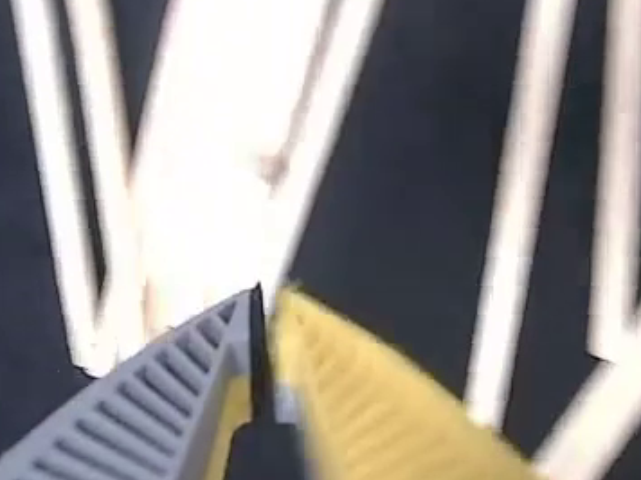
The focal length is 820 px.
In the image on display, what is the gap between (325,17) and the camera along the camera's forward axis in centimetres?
20.1

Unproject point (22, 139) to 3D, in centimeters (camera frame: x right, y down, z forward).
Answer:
(-7.8, -2.6, 21.2)

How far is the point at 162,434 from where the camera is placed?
0.099 metres

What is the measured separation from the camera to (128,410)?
0.335 feet

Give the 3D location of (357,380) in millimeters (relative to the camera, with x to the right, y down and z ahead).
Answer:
(5, 19, 113)

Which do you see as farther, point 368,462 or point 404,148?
point 404,148

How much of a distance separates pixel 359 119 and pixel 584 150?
58mm

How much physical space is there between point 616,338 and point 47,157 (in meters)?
0.158

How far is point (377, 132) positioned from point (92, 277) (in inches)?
3.36

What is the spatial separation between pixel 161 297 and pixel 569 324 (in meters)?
0.109

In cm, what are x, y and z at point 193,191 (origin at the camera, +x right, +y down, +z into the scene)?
(-3.3, -1.3, 21.3)

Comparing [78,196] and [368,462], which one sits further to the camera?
[78,196]

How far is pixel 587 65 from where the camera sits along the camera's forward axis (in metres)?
0.205

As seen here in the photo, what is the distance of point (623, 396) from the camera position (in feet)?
0.744

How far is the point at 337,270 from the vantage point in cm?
21.9

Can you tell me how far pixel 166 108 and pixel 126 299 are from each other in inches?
2.04

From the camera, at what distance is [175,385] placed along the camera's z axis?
0.356 ft

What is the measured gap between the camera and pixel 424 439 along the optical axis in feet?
0.333

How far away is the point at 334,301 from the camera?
22.0cm

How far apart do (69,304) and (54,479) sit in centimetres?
13.7
